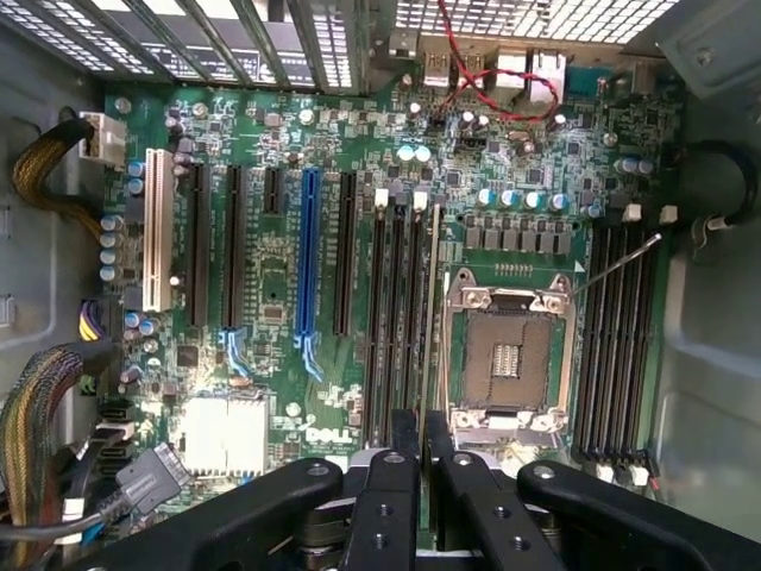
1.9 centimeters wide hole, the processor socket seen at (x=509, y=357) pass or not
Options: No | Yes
No
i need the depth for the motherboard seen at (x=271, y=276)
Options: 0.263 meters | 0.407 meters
0.263 meters
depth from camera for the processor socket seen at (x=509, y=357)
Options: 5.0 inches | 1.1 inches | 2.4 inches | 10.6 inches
10.6 inches
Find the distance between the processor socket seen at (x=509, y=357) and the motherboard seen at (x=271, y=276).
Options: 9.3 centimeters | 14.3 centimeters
14.3 centimeters
